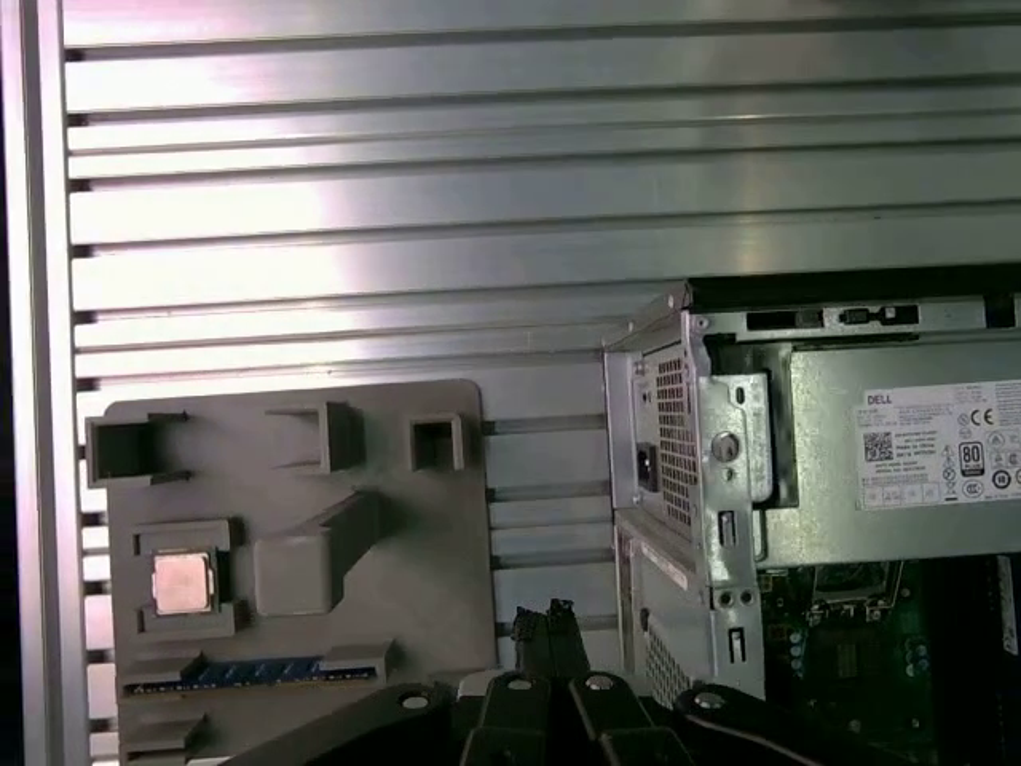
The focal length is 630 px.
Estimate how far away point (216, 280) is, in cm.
37.4
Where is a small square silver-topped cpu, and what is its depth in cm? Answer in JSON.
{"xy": [182, 573], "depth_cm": 34.8}
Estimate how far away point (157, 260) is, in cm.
37.4
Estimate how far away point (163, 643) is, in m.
0.359
